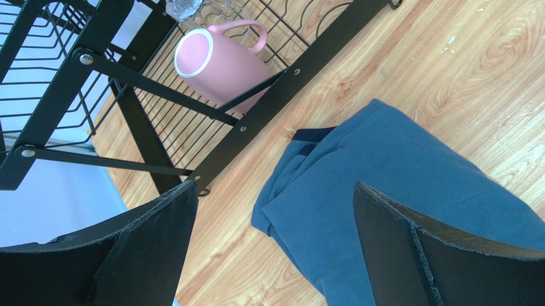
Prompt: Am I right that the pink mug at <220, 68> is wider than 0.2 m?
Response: no

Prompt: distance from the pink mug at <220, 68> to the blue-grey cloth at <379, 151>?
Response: 0.193 m

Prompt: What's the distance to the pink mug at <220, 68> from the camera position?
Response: 0.305 m

